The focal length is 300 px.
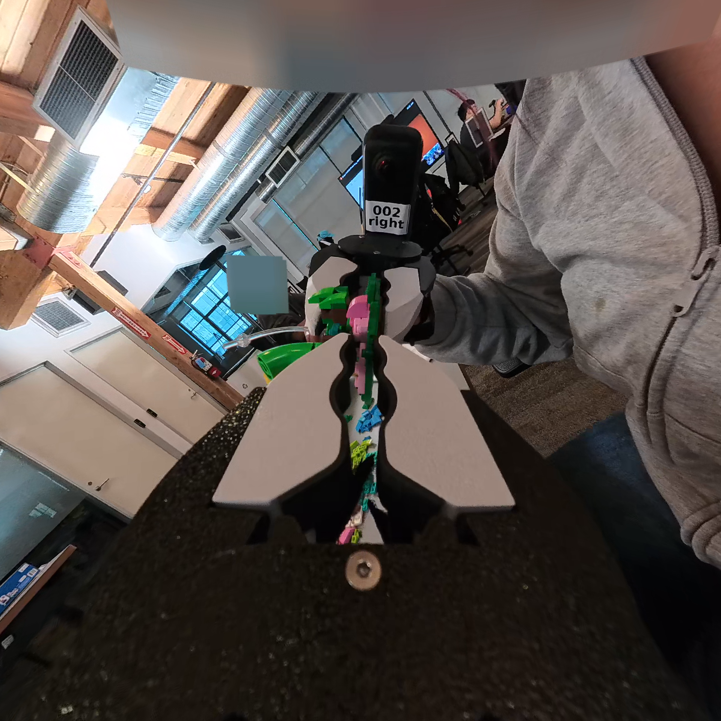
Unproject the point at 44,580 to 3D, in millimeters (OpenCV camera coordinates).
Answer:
(-1281, 892, 1225)

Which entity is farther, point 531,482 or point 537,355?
point 537,355

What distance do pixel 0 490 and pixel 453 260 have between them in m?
5.079

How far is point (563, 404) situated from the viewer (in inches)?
46.44

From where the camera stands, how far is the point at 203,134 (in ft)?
14.746

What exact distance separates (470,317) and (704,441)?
0.221m

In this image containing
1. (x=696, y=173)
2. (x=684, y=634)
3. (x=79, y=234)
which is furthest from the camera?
(x=79, y=234)

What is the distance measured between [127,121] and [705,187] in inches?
123.25

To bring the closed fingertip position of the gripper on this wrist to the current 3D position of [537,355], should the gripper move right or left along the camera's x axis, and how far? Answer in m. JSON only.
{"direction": "right", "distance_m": 0.225}

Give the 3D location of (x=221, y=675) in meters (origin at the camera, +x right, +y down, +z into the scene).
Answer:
(-0.018, 0.041, 0.039)

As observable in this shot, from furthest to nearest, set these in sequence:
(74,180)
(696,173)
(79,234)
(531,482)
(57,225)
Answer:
(79,234) > (57,225) > (74,180) > (696,173) > (531,482)

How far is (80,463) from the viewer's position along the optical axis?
339.5 cm

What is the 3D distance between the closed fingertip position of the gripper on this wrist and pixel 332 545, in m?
0.100

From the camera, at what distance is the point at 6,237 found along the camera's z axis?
282.5 centimetres

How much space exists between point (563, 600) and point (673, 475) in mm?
319

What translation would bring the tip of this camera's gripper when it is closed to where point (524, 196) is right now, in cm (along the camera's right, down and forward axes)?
(13.3, -12.4, 10.2)

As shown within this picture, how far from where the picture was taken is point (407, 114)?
190.43 inches

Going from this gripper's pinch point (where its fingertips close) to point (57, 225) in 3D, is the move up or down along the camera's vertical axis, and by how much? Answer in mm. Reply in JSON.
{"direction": "up", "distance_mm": 1077}

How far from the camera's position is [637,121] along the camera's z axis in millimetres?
146

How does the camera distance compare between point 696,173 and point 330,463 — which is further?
point 696,173

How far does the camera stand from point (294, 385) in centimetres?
9.5

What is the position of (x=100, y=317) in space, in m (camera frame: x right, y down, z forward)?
(-3.919, -0.653, 4.552)

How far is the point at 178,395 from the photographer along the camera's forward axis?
4.886m

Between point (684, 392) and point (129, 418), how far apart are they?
16.547 feet

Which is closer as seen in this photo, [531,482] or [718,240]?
[531,482]

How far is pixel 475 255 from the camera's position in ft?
10.287
